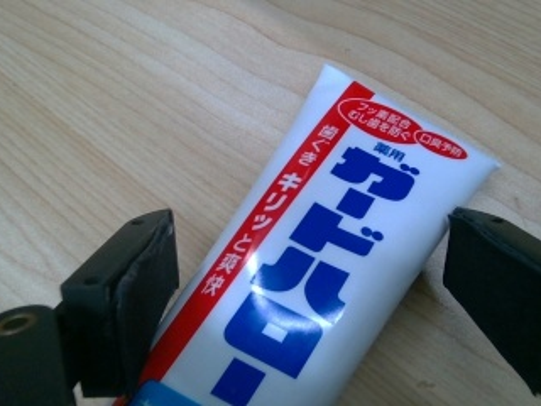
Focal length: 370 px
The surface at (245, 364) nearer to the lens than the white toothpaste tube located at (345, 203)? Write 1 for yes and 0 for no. 1
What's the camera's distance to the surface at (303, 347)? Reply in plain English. Seen from the camera, the surface at (303, 347) lies at a depth of 81 mm.
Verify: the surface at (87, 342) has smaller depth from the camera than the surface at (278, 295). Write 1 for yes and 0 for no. 1
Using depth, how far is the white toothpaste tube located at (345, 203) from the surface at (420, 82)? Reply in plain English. The real-world distance between the white toothpaste tube located at (345, 203) and the surface at (420, 82) is approximately 63 mm.
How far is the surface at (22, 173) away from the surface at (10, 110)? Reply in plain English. Measured point to point, the surface at (22, 173) and the surface at (10, 110) are 25 mm apart.
